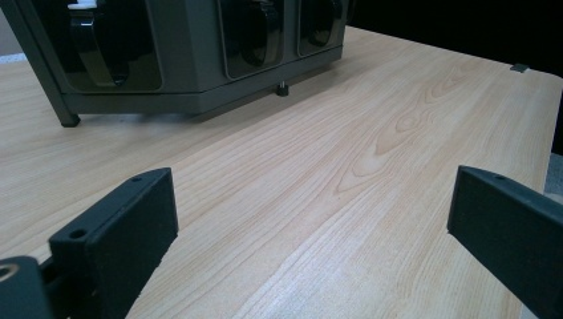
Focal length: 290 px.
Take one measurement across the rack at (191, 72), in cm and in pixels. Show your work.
True size ~ 34.3 cm
Opposite edges: (31, 63), (324, 63)
Size in the image = 324 - 31 = 293 px
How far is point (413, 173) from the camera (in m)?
0.273
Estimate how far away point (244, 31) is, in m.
0.295
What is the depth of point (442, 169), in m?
0.282
